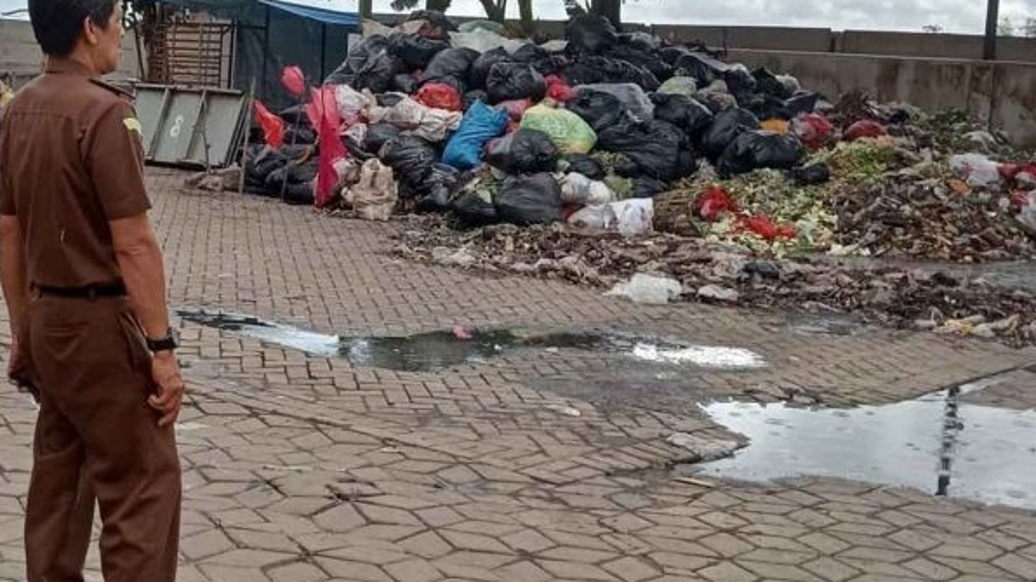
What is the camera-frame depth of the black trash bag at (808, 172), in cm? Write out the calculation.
Edge pixels: (791, 177), (830, 170)
True size across the view ≈ 39.2 cm
Apparent size = √((830 − 791)² + (177 − 170)²) = 40 px
Focal length ≈ 1350 px
Distance = focal length × true size ÷ apparent size = 1350 × 39.2 ÷ 40 = 1323.0 cm
